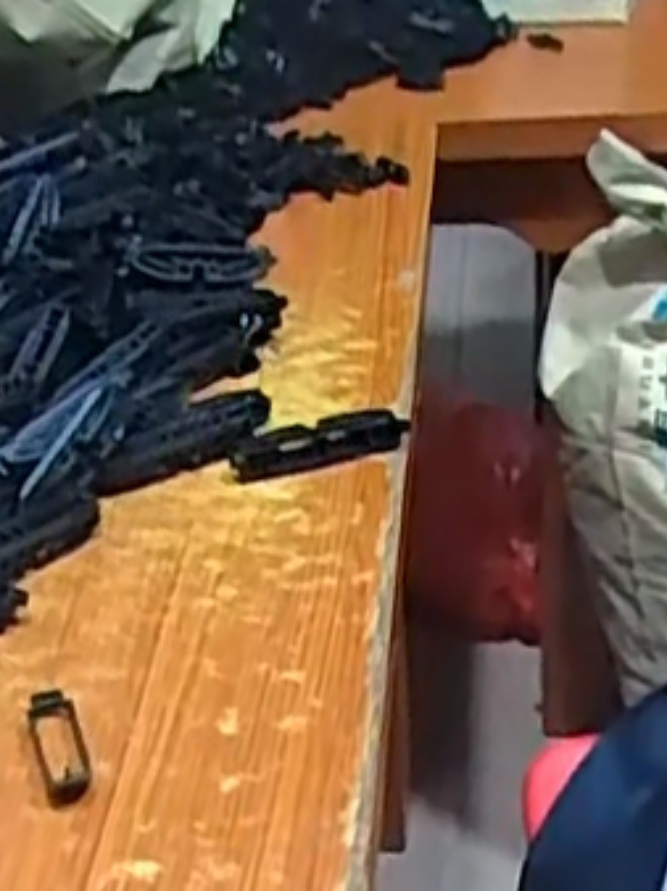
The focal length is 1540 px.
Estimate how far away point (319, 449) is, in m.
0.698
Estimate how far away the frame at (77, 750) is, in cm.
54.9
